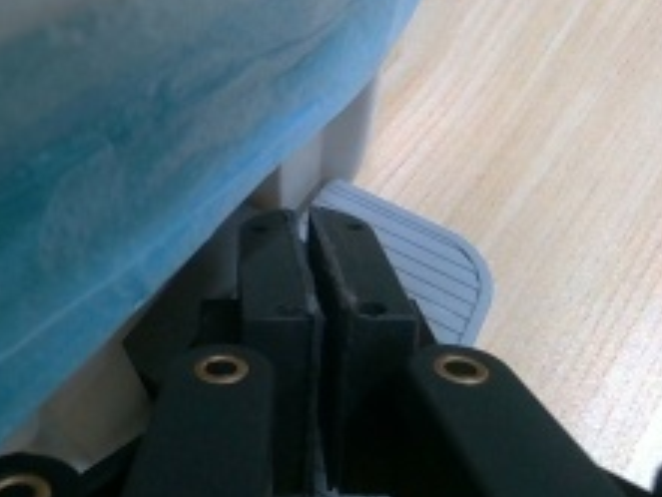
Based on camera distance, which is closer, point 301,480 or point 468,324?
point 301,480

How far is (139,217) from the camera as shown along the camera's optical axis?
0.075m

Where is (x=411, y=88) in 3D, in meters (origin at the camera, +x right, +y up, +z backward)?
(0.019, 0.040, -0.164)

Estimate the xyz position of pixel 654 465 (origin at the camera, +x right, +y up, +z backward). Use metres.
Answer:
(0.052, -0.035, -0.115)

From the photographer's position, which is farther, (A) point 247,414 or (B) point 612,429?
(B) point 612,429

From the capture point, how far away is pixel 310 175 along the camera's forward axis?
0.118 m

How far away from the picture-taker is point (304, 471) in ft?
0.264

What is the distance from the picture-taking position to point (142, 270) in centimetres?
7.6

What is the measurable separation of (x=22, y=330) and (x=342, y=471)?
0.040 meters

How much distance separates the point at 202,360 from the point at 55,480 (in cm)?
1.9

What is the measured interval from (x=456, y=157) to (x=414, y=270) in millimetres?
40

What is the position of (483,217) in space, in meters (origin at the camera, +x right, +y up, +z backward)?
(0.031, 0.007, -0.142)

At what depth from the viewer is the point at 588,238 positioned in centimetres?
14.0

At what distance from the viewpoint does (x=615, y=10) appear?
7.08 inches

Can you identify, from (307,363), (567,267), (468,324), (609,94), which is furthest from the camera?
(609,94)

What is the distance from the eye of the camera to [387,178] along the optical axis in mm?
148

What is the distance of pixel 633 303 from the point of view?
0.131 metres

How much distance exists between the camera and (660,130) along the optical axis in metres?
0.156

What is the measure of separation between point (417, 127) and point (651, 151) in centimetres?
5.0

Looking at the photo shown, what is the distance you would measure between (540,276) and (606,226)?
0.020 meters

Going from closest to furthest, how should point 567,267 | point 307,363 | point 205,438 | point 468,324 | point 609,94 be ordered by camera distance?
point 205,438, point 307,363, point 468,324, point 567,267, point 609,94

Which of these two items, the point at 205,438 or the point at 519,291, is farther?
the point at 519,291

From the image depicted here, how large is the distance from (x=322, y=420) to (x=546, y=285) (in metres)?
0.068
